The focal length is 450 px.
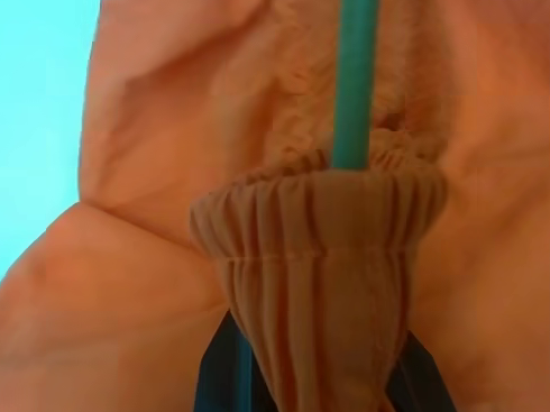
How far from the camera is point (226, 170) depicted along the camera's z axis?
0.105 metres

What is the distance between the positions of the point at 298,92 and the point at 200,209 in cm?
4.4

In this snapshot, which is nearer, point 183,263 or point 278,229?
point 278,229

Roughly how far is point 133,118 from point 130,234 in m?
0.030

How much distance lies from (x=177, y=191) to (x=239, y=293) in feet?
0.179

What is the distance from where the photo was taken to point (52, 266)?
0.112 metres

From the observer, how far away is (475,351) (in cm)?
9.0

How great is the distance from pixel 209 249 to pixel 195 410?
23 millimetres

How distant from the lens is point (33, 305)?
0.359 feet

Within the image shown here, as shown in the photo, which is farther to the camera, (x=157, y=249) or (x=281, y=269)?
(x=157, y=249)

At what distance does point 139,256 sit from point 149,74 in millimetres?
47

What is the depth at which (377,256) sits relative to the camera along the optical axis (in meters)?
0.059

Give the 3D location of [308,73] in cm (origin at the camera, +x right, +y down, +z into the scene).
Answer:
(0.7, -2.9, 9.8)

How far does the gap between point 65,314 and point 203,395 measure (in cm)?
6.2

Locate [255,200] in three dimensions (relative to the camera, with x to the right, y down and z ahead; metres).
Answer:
(-0.003, -0.001, 0.059)

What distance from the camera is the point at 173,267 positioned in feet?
0.352

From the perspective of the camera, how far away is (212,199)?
0.217 feet

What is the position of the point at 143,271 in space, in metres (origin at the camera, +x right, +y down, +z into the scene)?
(-0.033, 0.016, 0.108)

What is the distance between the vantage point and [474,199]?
0.310 feet

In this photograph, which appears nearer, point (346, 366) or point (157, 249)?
point (346, 366)

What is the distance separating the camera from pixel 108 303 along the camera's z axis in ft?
0.350
